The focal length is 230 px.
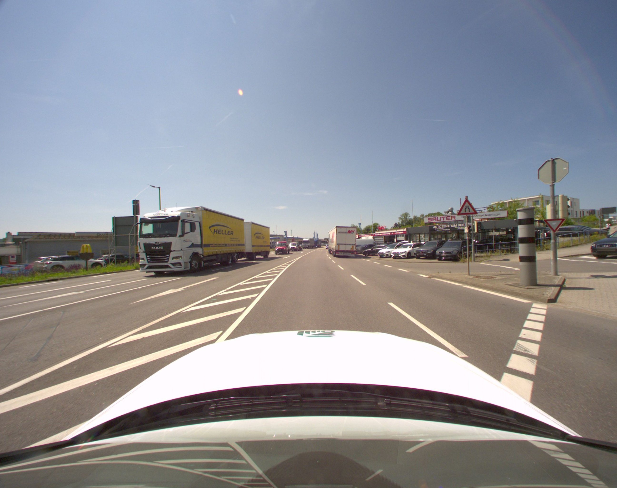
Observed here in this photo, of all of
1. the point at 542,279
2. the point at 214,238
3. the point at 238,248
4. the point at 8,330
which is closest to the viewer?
the point at 8,330

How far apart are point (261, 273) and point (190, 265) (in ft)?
13.4

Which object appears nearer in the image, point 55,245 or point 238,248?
point 238,248

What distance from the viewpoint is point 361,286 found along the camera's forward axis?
8711 millimetres

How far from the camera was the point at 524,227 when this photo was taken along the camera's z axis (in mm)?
7491

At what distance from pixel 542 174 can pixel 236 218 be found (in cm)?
1897

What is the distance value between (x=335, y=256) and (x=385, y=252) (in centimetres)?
733

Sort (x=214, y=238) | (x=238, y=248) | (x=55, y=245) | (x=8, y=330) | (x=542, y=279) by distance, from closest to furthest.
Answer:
(x=8, y=330), (x=542, y=279), (x=214, y=238), (x=238, y=248), (x=55, y=245)

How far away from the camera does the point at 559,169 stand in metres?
8.60

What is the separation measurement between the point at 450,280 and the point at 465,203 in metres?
3.49

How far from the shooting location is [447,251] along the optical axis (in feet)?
63.6

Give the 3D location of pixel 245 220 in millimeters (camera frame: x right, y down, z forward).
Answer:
(-6478, -2085, 22038)

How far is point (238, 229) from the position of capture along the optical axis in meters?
20.3

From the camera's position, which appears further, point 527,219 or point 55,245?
point 55,245

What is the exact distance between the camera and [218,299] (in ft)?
22.5

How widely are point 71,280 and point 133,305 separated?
37.2 feet

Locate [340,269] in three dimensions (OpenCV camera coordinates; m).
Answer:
(1.77, 1.74, 15.00)

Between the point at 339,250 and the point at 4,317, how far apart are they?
82.2ft

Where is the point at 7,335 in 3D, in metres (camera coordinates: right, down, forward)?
(-5.82, 1.73, 4.39)

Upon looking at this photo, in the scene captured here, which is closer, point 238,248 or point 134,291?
point 134,291

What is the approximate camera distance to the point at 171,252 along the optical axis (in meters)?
12.4

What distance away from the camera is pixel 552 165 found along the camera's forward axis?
8.81 meters

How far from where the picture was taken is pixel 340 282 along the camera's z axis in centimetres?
962
